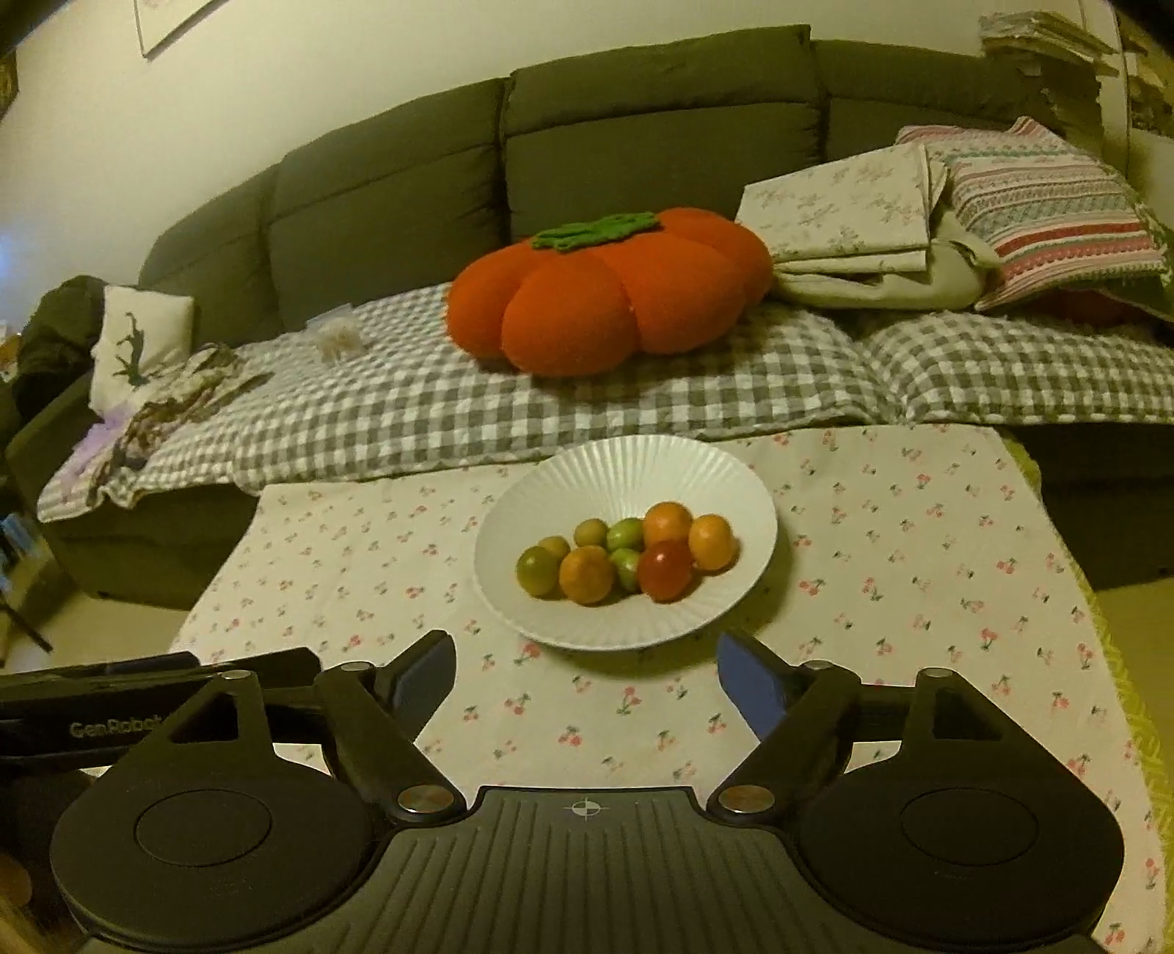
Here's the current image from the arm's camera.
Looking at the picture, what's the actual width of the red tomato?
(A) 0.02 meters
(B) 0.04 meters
B
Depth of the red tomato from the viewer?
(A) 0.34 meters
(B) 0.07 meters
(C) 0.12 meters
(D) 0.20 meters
A
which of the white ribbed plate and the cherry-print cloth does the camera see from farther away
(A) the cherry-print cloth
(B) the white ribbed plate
B
